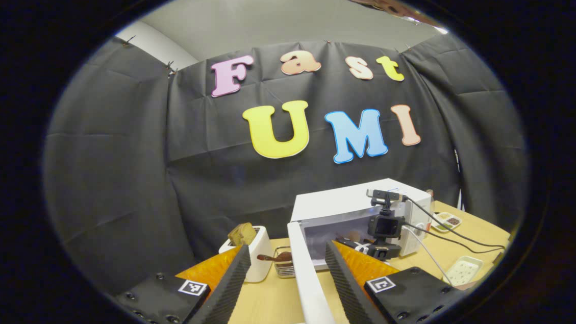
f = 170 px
[request] Checking: how far is the surface at (258, 283) from my camera right now in centimetres? Tell me briefly.
[reply] Roughly 43.0 centimetres from the viewpoint.
[request] the surface at (153, 180) or the brown slice at (242, 233) nearer to camera
Tell me briefly.
[reply] The brown slice at (242, 233).
[request] Which is farther from the spot the photo was taken from, the surface at (199, 283) or the surface at (366, 127)? Tell me briefly.
[reply] Looks like the surface at (366, 127).
[request] If I'm looking through this camera, how far away is the surface at (280, 122) in centimetres? Tell me briefly.
[reply] Estimated at 88.6 centimetres.
[request] How far away does the surface at (190, 226) sit from the point where this was shot in centimetres? Tell me briefly.
[reply] I'd say 75.3 centimetres.
[request] I want to know how far the surface at (243, 205) is from the camera. (in centimetres) Tell me briefly.
[reply] It's roughly 79.4 centimetres from the lens.
[request] In the actual world, the brown slice at (242, 233) is how far from the surface at (258, 283) in centimetres? Tell me briefly.
[reply] 23.4 centimetres or so.
